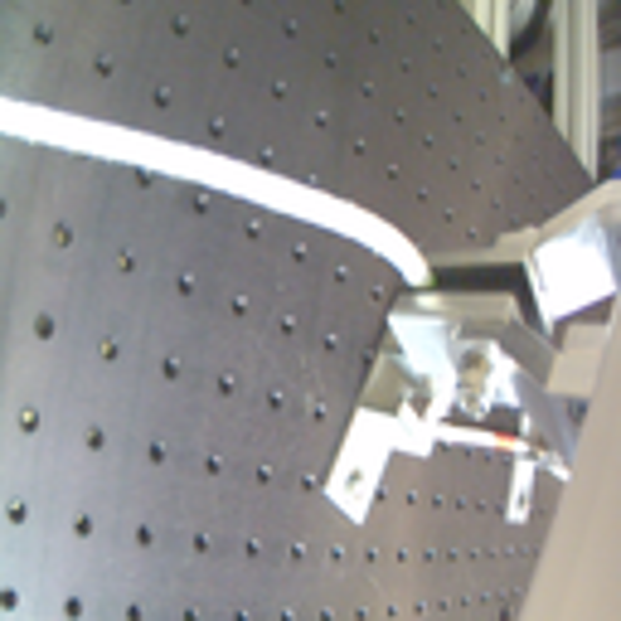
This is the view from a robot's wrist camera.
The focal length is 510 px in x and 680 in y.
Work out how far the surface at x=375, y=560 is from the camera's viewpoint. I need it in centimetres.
Around 24.8 centimetres.
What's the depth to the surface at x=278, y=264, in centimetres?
I'd estimate 21.3 centimetres.
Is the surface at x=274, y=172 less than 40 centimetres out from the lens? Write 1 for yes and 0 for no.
1
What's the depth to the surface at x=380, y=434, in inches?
Roughly 9.7 inches from the viewpoint.
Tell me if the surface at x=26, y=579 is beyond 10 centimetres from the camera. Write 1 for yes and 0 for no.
1
